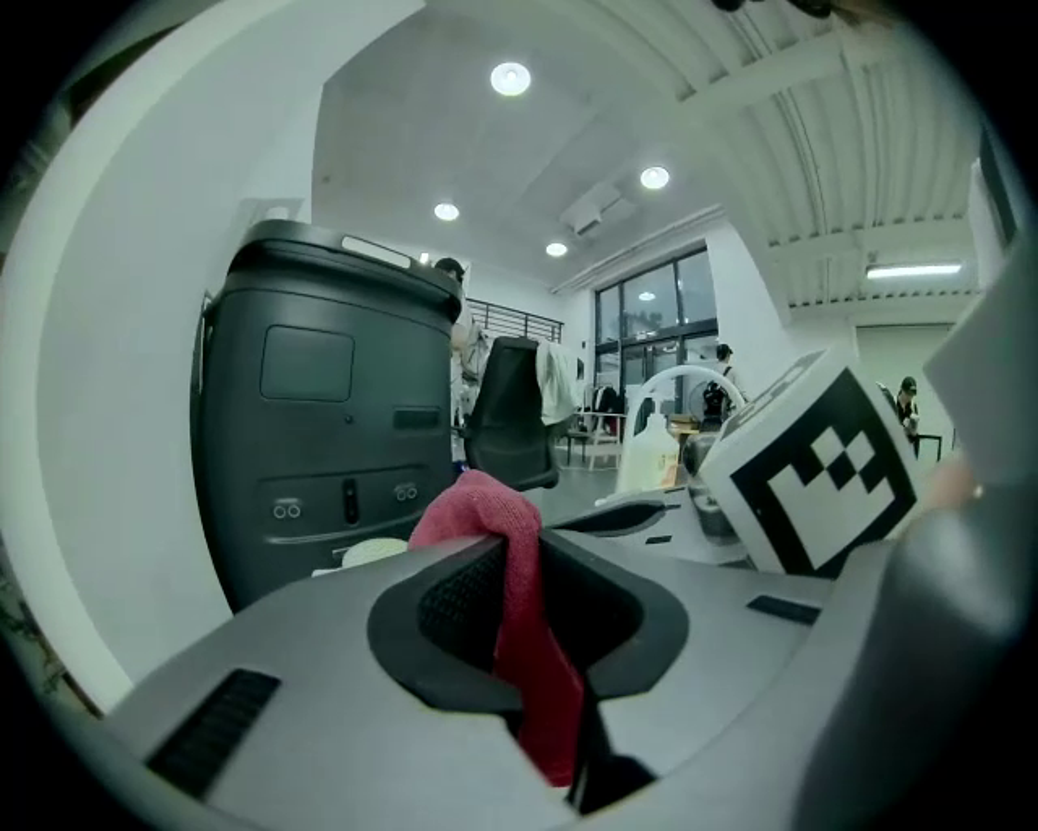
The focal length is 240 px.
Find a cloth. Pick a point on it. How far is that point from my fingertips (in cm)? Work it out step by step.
Where the fingertips would meet: pixel (538, 527), depth ~ 11.0 cm
Cloth: pixel (557, 364), depth ~ 88.4 cm
Ahead = object depth - fingertip depth = 88.4 - 11.0 = 77.4 cm
Right of the fingertips ~ 12.3 cm
Down from the fingertips ~ -24.0 cm
Straight-line distance = sqrt(ahead**2 + right**2 + down**2) = sqrt(77.4**2 + 12.3**2 + (-24.0)**2) = 82.0 cm
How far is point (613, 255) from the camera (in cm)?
527.1
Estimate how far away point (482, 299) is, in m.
5.61
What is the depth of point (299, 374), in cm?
33.5
